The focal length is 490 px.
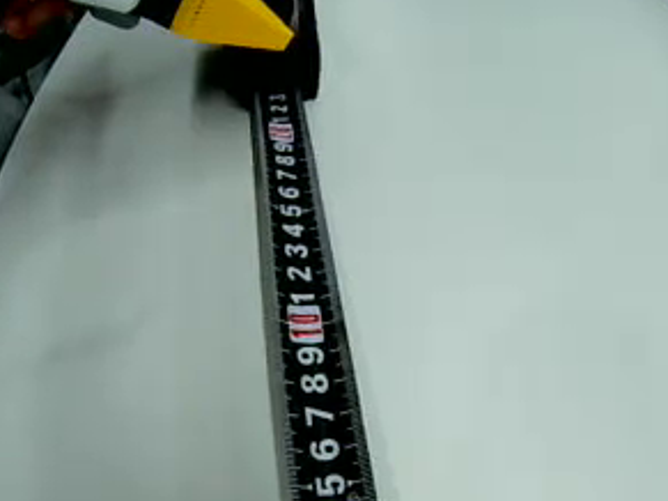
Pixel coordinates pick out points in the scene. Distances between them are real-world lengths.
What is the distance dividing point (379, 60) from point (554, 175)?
0.116 metres

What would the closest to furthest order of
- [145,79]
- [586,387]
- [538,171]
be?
1. [586,387]
2. [538,171]
3. [145,79]

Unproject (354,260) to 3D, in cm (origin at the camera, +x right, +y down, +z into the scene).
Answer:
(0.7, 0.4, 17.4)

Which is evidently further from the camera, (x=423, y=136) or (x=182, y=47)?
(x=182, y=47)

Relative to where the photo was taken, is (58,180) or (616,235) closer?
(616,235)

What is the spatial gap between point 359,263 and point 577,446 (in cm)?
9.6

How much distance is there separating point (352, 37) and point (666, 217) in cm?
19.5

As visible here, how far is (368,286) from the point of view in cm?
16.7

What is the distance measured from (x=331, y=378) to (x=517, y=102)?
174 millimetres

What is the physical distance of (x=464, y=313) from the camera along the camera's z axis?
0.157m

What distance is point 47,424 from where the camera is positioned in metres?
0.149

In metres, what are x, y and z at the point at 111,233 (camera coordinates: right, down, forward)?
(-0.097, -0.013, 0.201)

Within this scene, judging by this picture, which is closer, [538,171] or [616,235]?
[616,235]

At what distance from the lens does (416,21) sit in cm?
28.3

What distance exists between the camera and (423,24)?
0.280 metres

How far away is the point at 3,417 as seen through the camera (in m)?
0.153

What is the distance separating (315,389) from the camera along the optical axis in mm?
126

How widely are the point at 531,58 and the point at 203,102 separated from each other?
0.181 m

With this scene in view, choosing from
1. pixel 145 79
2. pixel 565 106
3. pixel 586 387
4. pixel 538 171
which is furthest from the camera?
pixel 145 79

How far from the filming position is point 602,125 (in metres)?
0.215

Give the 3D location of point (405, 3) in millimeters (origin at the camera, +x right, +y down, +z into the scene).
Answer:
(43, -173, 301)

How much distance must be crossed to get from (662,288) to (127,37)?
0.384m

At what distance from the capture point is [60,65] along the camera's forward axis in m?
0.340
